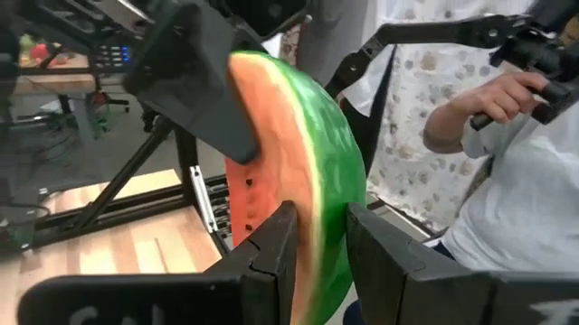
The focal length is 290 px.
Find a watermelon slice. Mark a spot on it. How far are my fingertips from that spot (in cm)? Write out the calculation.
Where the fingertips would meet: at (319, 217), depth ≈ 11.0 cm
Watermelon slice: at (306, 171), depth ≈ 10.1 cm
Forward = object depth − fingertip depth = 10.1 − 11.0 = -0.9 cm
Right of the fingertips ≈ -0.5 cm
Down from the fingertips ≈ -1.7 cm
Total distance = √(forward² + right² + down²) = √((-0.9)² + (-0.5)² + (-1.7)²) = 2.0 cm
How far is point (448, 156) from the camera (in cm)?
202.4
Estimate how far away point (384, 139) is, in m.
2.379
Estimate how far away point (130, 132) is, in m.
2.733
